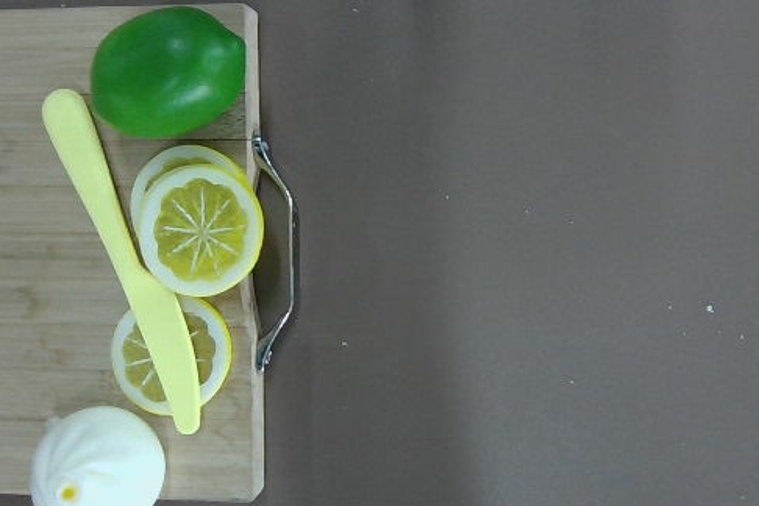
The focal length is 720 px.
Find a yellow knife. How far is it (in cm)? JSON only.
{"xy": [117, 252], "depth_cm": 33.8}
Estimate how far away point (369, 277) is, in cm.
35.5
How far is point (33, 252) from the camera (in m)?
0.35
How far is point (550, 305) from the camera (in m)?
0.35
